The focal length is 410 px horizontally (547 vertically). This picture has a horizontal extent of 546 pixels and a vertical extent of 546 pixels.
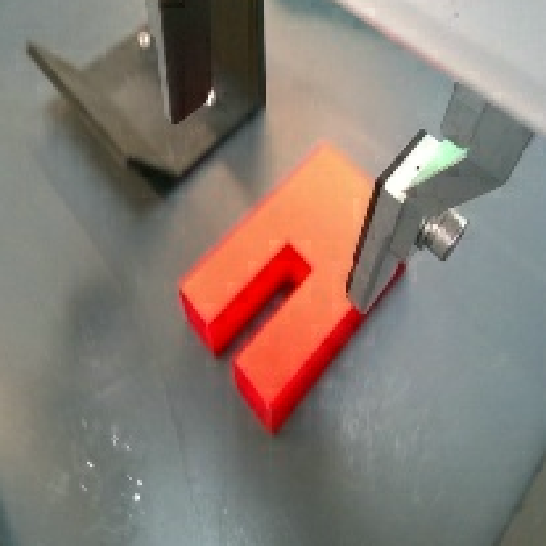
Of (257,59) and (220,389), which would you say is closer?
(220,389)

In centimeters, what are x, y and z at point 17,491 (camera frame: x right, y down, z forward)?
(-11.2, 7.2, 17.2)

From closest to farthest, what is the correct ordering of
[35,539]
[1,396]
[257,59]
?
[35,539] → [1,396] → [257,59]

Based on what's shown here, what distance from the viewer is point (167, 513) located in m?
0.17

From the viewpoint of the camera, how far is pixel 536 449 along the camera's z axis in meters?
0.18

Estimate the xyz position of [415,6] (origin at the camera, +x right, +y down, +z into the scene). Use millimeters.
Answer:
(23, -32, 68)

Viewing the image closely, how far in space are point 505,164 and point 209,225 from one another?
167 millimetres

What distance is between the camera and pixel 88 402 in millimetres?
190

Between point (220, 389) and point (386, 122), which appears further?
point (386, 122)

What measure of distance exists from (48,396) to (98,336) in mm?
31

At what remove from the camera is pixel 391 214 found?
4.40 inches

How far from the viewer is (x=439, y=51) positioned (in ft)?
0.22

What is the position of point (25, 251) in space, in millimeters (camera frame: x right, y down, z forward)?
(-145, -9, 229)

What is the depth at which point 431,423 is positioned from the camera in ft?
0.61

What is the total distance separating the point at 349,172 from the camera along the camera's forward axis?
0.22 meters

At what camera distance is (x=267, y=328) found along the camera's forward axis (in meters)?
0.18

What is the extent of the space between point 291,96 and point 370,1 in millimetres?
219

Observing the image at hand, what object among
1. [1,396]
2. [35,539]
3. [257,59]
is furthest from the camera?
[257,59]

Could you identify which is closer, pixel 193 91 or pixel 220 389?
pixel 193 91

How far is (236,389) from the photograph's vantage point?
0.635ft

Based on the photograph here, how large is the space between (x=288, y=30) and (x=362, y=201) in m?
0.16

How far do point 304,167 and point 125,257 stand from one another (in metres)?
0.11
